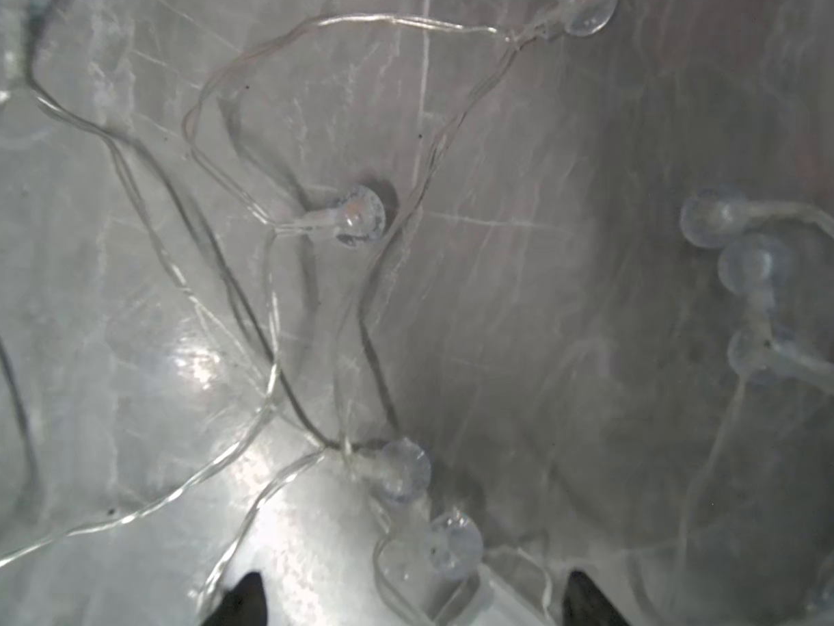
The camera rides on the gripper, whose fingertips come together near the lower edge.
Robot, how far are your fingertips from the bulb at (450, 542)? No need to be exact. Write numbers in words.
five centimetres
